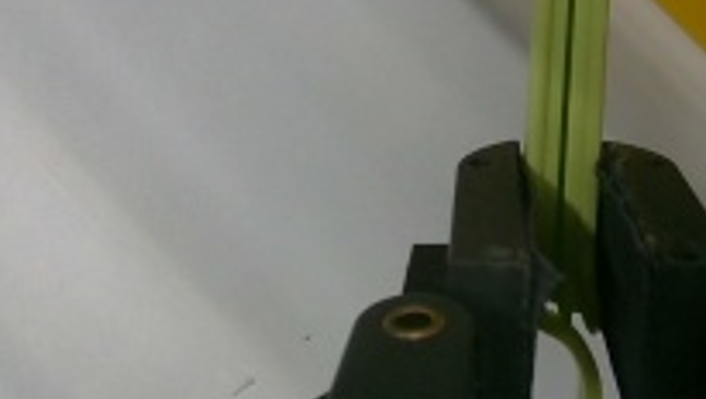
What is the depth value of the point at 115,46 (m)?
0.214
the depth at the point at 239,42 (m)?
0.210
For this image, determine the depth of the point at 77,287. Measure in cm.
20.6
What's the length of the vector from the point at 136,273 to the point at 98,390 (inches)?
1.2
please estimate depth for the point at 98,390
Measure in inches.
8.0
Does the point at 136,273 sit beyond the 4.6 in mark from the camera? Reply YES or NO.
YES
